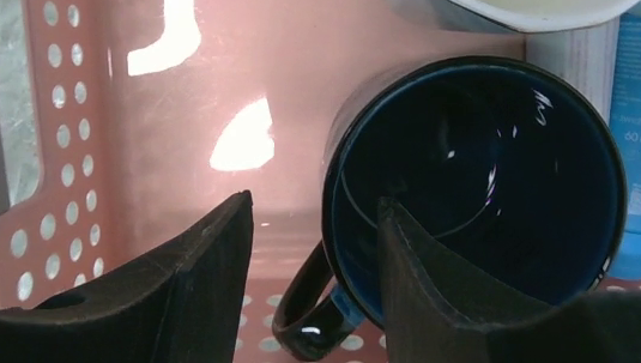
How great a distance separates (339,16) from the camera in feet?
0.71

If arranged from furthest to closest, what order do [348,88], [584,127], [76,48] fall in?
[348,88]
[76,48]
[584,127]

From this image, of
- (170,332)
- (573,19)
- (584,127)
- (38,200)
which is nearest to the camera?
(170,332)

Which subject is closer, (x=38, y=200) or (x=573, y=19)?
(x=573, y=19)

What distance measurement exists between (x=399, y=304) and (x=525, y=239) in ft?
0.36

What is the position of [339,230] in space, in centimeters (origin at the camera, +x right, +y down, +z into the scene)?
(0.6, 1.4, 15.6)

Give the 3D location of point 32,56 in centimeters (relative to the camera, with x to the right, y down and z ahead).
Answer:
(-9.7, -4.2, 17.3)

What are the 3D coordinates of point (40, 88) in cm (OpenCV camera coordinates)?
(-9.6, -3.2, 17.7)

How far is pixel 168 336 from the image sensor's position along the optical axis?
0.07 m

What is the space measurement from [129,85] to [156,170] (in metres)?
0.04

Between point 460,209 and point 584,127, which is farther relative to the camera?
point 460,209

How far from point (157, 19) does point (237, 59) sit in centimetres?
3.7

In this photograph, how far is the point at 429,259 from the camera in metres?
0.10

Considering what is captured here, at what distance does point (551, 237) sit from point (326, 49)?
0.379 feet

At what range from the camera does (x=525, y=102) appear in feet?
0.55

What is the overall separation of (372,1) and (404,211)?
12.1 cm

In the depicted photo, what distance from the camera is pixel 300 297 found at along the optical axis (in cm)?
18.4

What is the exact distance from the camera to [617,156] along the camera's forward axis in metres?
0.14

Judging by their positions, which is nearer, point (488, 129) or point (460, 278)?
point (460, 278)

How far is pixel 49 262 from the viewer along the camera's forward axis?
0.19 m

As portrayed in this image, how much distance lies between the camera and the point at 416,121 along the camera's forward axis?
0.22 m

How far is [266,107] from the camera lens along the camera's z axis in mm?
226

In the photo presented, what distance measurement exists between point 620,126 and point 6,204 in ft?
0.74
